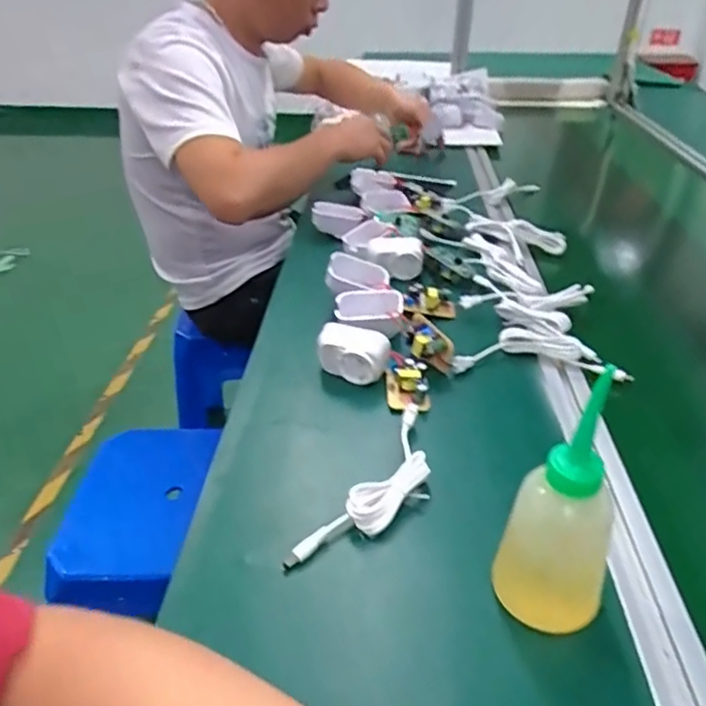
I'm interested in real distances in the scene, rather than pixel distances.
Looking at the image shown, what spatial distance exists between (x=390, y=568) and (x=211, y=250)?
3.081 feet

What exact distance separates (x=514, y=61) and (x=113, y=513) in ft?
5.336

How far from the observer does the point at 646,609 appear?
38.9cm

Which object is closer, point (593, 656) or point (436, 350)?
point (593, 656)

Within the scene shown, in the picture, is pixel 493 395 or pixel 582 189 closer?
pixel 493 395

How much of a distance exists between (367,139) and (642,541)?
2.615ft

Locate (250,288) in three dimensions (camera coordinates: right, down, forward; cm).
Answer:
(-19.9, -12.6, 117.3)

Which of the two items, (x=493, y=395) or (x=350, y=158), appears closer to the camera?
(x=493, y=395)

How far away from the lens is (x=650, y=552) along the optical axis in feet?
1.407

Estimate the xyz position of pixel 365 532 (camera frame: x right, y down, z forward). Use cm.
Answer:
(0.9, 12.8, 43.1)

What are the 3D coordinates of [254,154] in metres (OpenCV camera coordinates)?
(-0.143, -0.289, 0.881)

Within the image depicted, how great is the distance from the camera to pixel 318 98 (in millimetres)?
1492

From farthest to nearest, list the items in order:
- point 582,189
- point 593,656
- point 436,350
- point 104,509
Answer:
1. point 582,189
2. point 104,509
3. point 436,350
4. point 593,656

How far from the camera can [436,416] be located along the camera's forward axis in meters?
0.560

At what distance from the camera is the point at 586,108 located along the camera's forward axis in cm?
182.4

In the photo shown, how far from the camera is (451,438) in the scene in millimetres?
551

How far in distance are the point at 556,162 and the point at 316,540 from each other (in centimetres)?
188.2

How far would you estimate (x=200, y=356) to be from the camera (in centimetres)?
126.2

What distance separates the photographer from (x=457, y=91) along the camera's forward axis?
1.576 meters

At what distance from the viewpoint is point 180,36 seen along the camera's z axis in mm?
961

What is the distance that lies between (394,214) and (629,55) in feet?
4.008

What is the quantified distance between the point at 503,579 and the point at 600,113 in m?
1.838

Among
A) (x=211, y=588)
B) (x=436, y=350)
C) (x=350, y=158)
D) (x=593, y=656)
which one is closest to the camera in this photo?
(x=593, y=656)
